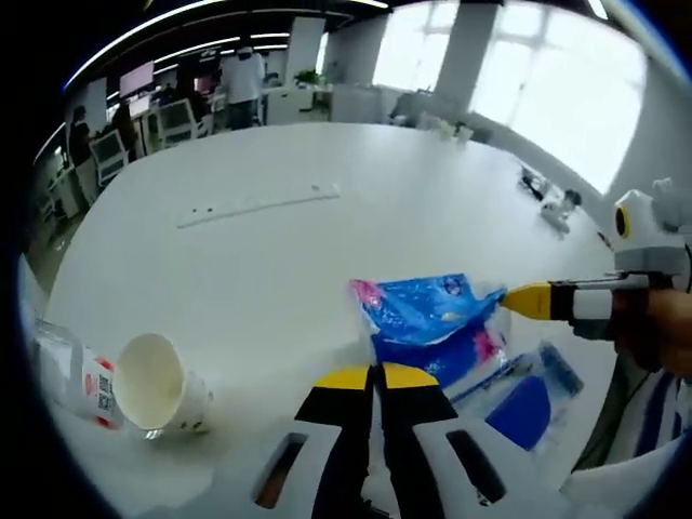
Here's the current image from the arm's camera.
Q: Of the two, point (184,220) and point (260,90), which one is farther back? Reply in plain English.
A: Seen from the camera, of point (184,220) and point (260,90) the further one is point (260,90).
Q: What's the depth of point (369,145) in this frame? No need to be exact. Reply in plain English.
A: The z-distance from the camera to point (369,145) is 0.64 meters.
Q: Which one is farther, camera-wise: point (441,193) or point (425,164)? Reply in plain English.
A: When point (441,193) and point (425,164) are compared by camera distance, the farther is point (425,164).
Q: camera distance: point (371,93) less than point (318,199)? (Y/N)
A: N
